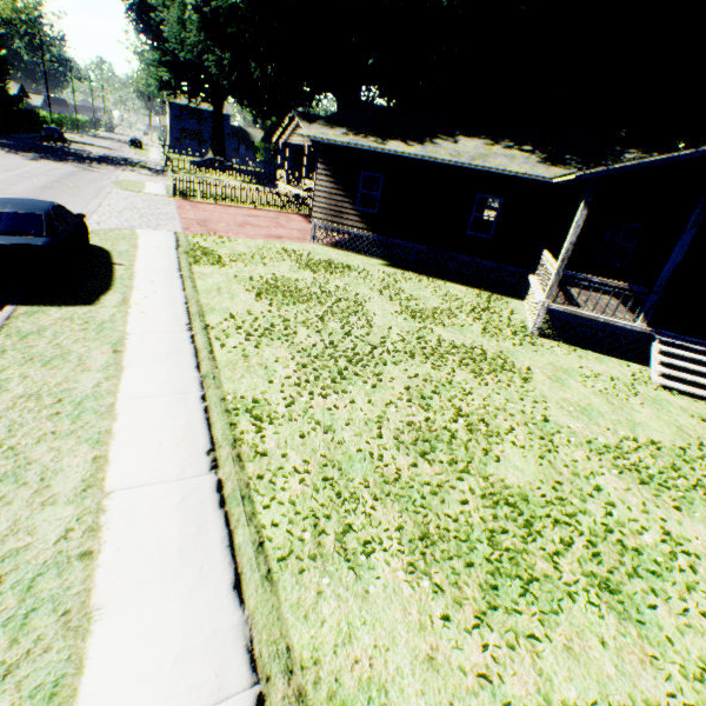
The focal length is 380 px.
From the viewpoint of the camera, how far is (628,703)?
10.9ft

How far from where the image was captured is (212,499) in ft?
14.0

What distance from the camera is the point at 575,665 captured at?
3.51 meters

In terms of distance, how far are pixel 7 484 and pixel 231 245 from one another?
1255cm

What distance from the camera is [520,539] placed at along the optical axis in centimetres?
465

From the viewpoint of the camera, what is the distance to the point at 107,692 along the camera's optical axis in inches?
107

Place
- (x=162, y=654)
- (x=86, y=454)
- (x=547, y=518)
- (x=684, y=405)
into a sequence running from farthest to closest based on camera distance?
(x=684, y=405)
(x=547, y=518)
(x=86, y=454)
(x=162, y=654)

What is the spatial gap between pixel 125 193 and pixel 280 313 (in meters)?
18.2

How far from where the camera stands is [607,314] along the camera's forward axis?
11379 mm

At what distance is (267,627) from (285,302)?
8.14 m

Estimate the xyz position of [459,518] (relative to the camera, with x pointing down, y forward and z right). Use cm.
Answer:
(206, 477, 133)

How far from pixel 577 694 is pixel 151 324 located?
830 cm

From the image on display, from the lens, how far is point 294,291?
11.4 m

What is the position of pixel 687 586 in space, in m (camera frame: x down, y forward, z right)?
(2.68, 4.41, 3.85)

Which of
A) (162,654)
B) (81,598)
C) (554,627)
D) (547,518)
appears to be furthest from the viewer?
(547,518)

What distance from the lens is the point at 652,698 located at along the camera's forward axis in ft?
11.1

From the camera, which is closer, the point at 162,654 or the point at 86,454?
the point at 162,654

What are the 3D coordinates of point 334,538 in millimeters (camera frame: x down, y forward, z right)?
(2036, 4201, -203)

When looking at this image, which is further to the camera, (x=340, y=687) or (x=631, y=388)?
(x=631, y=388)

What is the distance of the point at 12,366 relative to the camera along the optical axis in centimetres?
573

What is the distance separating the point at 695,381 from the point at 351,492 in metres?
9.81

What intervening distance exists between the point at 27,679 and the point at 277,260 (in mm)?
12787

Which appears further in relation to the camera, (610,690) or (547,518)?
(547,518)
